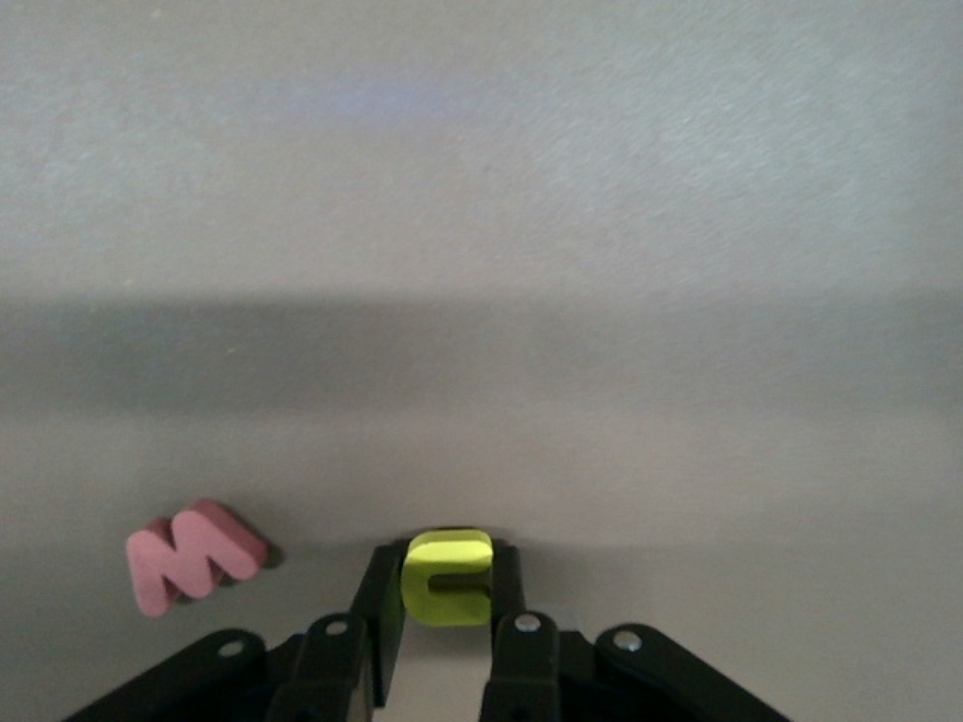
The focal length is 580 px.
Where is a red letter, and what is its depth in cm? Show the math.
Pixel: (193, 554)
Edge pixels: (131, 578), (251, 528)
Apparent size = sqrt((251 - 131)**2 + (578 - 528)**2) = 130 px
True size ~ 3.5 cm
Depth = focal length * true size / apparent size = 580 * 3.5 / 130 = 15.6 cm
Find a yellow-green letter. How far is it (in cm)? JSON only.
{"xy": [449, 576], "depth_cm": 14.8}
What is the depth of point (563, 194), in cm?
14.3
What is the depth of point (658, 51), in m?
0.137
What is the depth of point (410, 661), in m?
0.169
